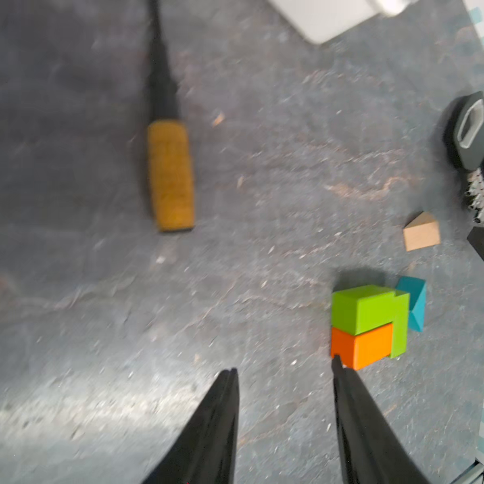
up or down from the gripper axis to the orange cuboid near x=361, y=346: down
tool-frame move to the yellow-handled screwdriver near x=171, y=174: left by 5.8 cm / up by 5.1 cm / forward by 7.8 cm
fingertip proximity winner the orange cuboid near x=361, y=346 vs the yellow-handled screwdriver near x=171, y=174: yellow-handled screwdriver
